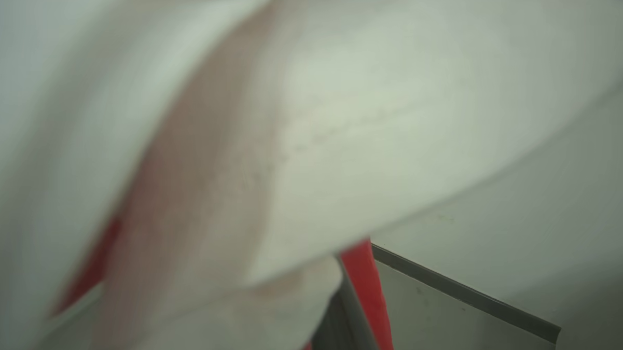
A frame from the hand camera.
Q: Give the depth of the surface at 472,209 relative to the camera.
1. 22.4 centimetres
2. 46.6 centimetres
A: 2. 46.6 centimetres
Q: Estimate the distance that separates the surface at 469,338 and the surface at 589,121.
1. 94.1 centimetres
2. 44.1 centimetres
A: 2. 44.1 centimetres
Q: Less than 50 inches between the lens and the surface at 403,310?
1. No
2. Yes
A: 2. Yes
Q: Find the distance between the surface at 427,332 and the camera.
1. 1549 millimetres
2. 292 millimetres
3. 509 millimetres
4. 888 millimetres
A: 3. 509 millimetres
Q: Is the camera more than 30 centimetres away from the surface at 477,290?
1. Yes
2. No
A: 1. Yes
